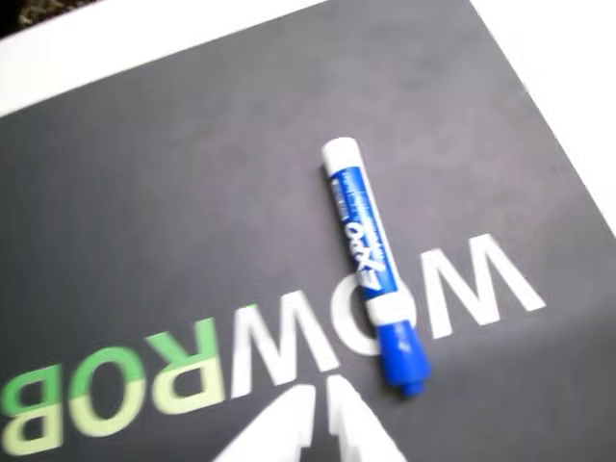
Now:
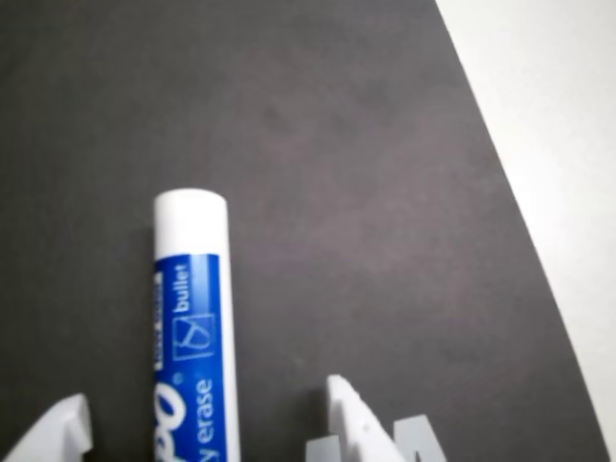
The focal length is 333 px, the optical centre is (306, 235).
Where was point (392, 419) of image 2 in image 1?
[468, 238]
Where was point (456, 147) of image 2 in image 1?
[485, 83]
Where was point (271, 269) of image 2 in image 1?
[385, 175]
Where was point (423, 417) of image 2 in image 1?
[487, 234]
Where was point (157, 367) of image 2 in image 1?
[345, 218]
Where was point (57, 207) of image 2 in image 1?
[272, 167]
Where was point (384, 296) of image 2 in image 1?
[452, 177]
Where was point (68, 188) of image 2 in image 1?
[274, 157]
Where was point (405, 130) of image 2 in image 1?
[449, 81]
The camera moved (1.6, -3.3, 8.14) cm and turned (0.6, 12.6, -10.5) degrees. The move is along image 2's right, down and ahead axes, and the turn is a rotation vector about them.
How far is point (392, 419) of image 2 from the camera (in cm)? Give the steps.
In image 1: (468, 238)
Lens distortion: small
Without the rotation = (468, 238) rotated by (-0.6, -12.6, 10.5) degrees = (382, 262)
Disparity in y = 262 - 419 = -157 px
Pixels from centre = 262 - 235 = 27 px
Depth = (focal length * move down - pixels from centre * move ahead) / disparity = (333 * (-3.3) - 27 * 8.14) / (-157) = (-1098.9 - 219.78) / (-157) = -1318.68 / (-157) = 8.4 cm
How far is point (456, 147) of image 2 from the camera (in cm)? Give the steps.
In image 1: (485, 83)
Lens distortion: small
Without the rotation = (485, 83) rotated by (-0.6, -12.6, 10.5) degrees = (420, 126)
Disparity in x = 420 - 456 = -36 px
Pixels from centre = 420 - 306 = 114 px
Depth = (focal length * move right - pixels from centre * move ahead) / disparity = (333 * 1.6 - 114 * 8.14) / (-36) = (532.8 - 927.96) / (-36) = -395.16 / (-36) = 11.0 cm
